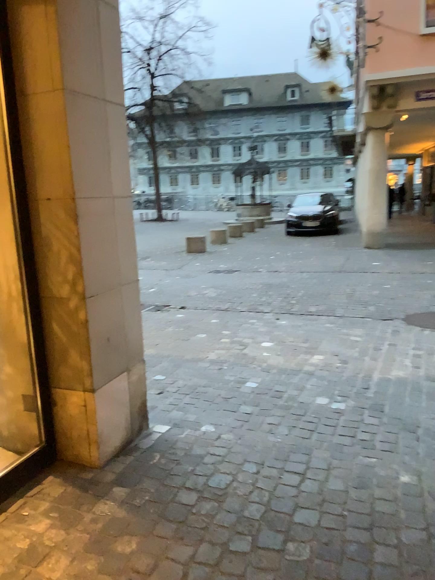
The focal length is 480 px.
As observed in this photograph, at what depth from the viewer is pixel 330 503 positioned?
2.01 m

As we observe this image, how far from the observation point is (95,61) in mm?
2182

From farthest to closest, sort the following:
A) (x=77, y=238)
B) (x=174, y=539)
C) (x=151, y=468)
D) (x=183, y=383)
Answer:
(x=183, y=383)
(x=151, y=468)
(x=77, y=238)
(x=174, y=539)

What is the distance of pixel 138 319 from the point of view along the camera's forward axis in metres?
2.67

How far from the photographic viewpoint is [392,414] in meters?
2.88

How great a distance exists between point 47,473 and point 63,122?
1.61m

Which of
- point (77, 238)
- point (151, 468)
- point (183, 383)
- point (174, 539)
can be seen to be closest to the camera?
point (174, 539)

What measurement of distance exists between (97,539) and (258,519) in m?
0.63

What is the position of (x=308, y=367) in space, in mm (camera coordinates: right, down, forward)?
(711, 648, 3734)

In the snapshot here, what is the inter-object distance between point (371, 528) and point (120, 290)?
1.54 meters

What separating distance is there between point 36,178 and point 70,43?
1.97 feet

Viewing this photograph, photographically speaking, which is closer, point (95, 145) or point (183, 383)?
point (95, 145)

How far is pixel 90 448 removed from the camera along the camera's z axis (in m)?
2.30

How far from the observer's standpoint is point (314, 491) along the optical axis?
209 centimetres

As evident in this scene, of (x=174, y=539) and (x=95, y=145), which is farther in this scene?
(x=95, y=145)

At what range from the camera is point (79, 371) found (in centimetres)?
227

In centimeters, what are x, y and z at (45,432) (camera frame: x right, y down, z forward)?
(-86, 75, 241)

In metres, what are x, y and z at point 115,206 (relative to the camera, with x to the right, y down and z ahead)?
(-0.49, -0.38, 2.35)

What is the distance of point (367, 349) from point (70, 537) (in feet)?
9.79

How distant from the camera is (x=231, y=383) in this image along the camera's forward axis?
346 centimetres

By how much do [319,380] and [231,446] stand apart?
1153 mm

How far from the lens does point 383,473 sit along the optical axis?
2236 mm
